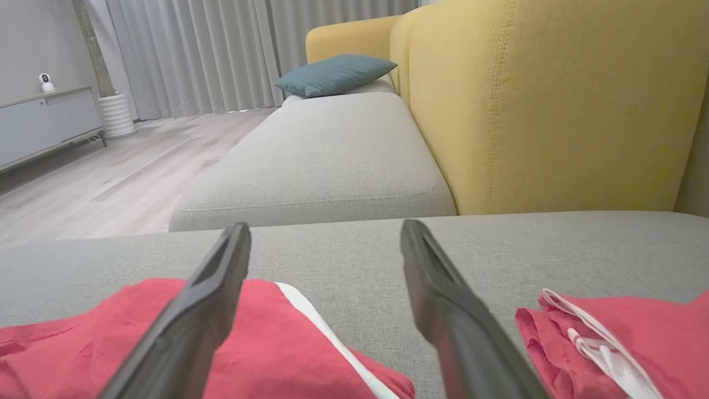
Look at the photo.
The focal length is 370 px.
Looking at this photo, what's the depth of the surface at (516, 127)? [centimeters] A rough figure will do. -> The depth is 56 cm.
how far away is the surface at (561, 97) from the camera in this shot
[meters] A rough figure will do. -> Estimated at 0.53 m.
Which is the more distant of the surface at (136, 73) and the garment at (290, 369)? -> Farther: the surface at (136, 73)
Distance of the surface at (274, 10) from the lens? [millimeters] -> About 3501 mm from the camera.
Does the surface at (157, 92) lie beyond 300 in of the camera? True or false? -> False
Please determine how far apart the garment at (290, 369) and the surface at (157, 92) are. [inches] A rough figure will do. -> About 171 in, straight-line.
